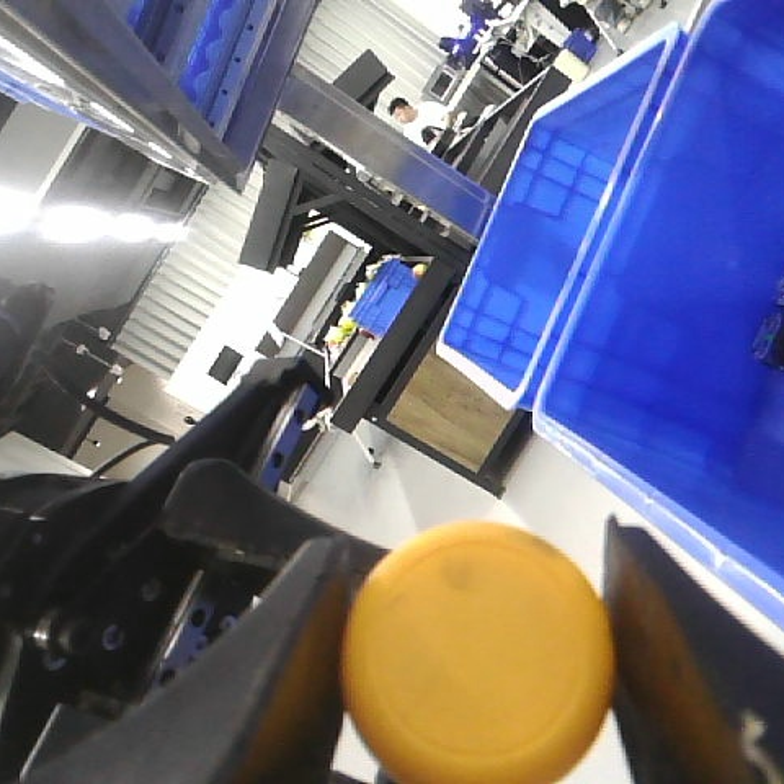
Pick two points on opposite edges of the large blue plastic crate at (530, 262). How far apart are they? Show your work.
Actual size: about 30.6 cm
Edge pixels: (479, 384), (620, 57)
Size in pixels = sqrt((620 - 479)^2 + (384 - 57)^2) = 356 px
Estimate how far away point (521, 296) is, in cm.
96.3
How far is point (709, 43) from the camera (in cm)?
55.6
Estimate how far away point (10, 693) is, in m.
0.161
